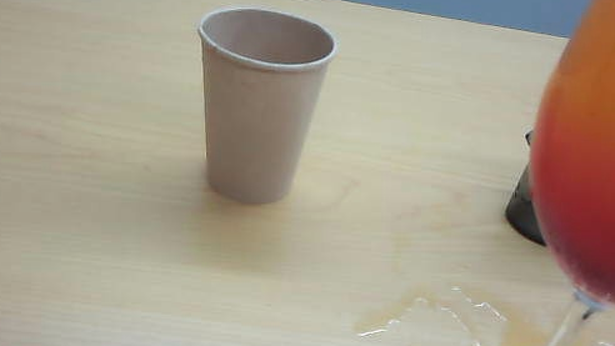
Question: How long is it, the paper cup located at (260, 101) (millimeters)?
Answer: 109 mm

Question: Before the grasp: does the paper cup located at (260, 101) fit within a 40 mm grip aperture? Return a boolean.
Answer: false

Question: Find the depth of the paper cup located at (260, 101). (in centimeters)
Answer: 29 cm

